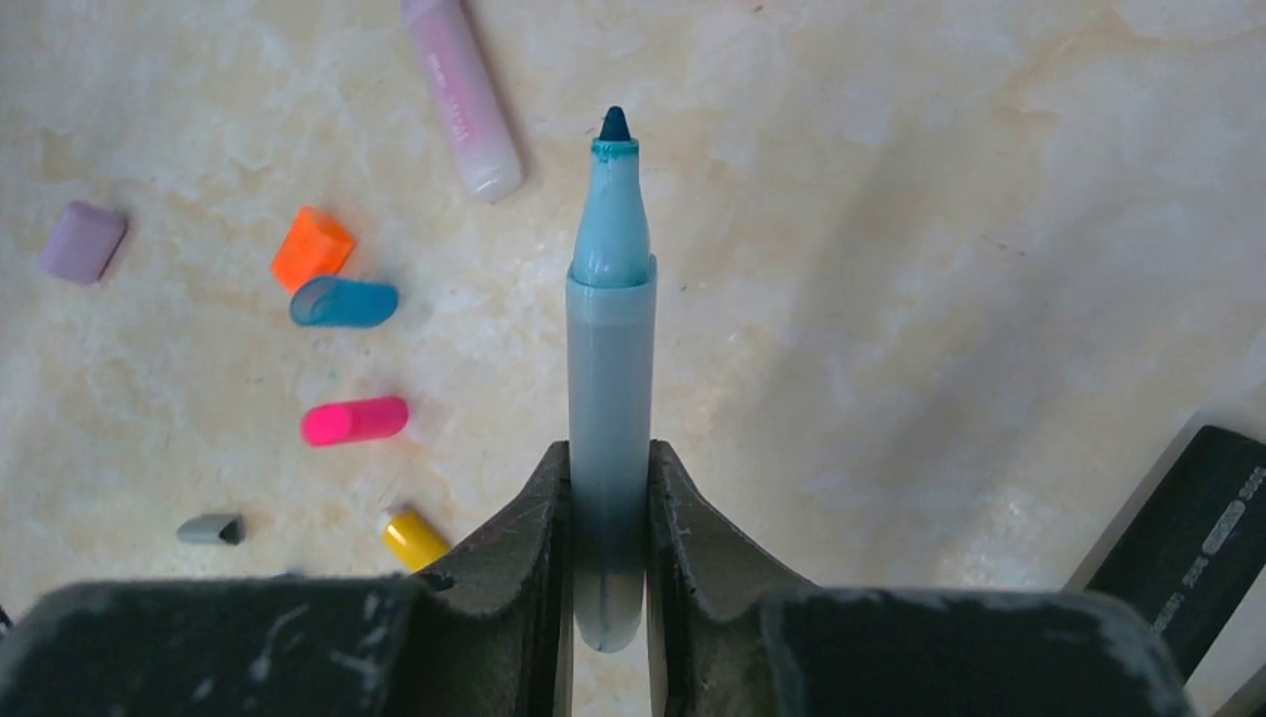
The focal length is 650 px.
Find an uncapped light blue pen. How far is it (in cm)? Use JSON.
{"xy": [611, 329], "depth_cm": 9.9}
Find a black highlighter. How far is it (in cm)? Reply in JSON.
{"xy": [1193, 538], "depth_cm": 15.4}
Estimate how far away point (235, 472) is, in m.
0.296
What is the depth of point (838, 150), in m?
0.196
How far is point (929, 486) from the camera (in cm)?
18.8
